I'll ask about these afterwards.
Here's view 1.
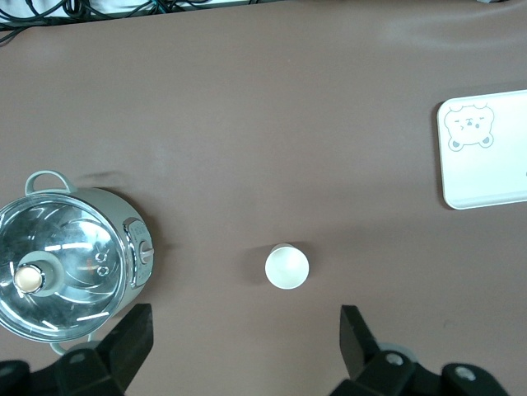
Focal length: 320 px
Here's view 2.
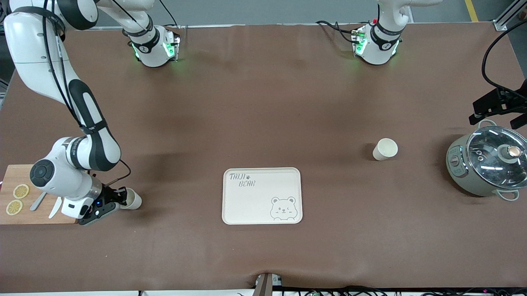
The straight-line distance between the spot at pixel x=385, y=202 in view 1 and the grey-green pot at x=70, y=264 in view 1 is 608 mm.
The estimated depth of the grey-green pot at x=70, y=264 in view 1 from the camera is 565 mm.
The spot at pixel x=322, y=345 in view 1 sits 664 mm from the camera.
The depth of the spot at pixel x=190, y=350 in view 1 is 659 mm.
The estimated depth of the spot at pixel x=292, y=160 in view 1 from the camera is 636 mm.
